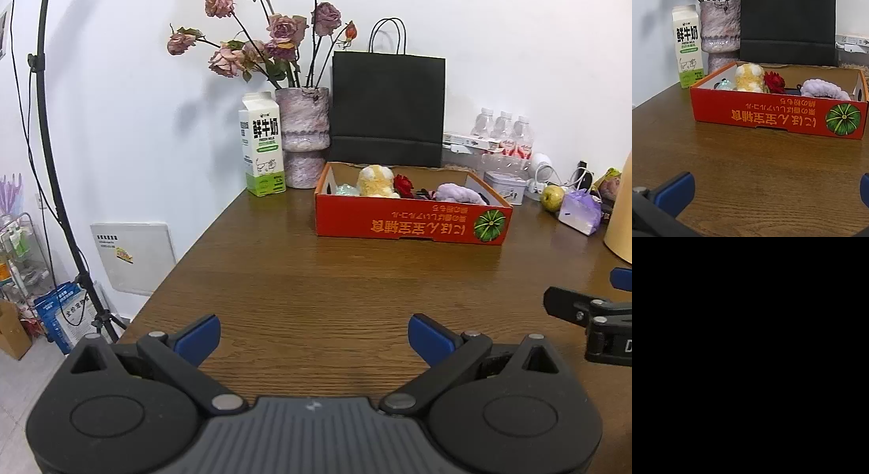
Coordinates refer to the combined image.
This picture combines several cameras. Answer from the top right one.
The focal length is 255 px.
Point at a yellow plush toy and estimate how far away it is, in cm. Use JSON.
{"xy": [749, 78], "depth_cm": 48.0}
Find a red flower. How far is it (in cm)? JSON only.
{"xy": [775, 82], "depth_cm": 49.1}
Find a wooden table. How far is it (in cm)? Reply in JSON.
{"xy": [778, 158], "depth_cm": 37.2}
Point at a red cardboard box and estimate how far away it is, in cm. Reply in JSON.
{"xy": [778, 116], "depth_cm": 43.4}
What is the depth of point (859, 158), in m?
0.369
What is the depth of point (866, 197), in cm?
11.8
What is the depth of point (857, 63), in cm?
61.6
